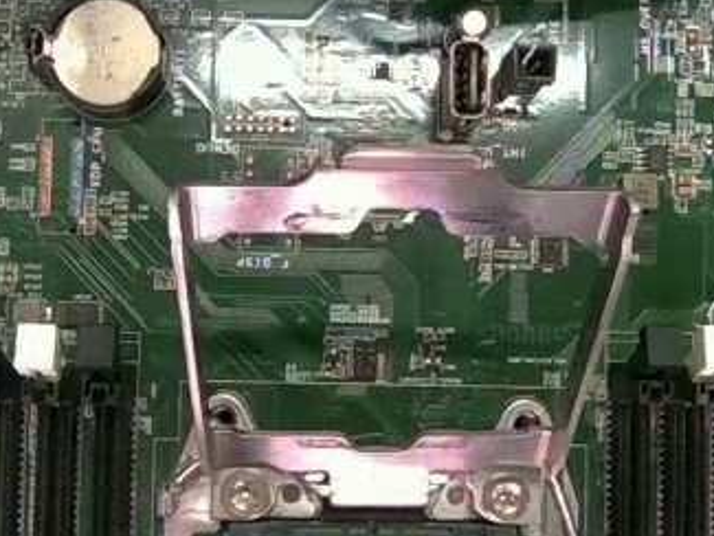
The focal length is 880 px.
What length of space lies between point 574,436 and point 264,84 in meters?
0.087

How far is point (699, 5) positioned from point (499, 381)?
83 millimetres

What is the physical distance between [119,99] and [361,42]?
46 mm

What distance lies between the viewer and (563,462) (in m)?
0.160

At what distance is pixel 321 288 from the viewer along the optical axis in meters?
0.162

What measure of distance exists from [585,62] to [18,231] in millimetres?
111

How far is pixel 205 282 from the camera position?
6.33 inches

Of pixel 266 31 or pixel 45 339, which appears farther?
pixel 266 31

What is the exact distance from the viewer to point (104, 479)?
0.506 feet

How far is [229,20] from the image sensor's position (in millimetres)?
166

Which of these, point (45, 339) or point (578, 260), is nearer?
point (45, 339)

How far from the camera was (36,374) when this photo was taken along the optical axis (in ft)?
0.467

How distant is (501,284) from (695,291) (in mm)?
37

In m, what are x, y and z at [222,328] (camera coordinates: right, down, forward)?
(-0.025, 0.011, 0.160)

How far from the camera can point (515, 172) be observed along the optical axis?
0.167 m

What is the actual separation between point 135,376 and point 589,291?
8.6 cm

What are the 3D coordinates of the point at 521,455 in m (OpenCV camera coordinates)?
(0.030, 0.034, 0.159)

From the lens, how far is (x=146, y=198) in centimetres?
16.1

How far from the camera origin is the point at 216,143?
0.536 feet

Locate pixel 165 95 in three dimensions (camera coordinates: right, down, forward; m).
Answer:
(-0.036, -0.032, 0.164)
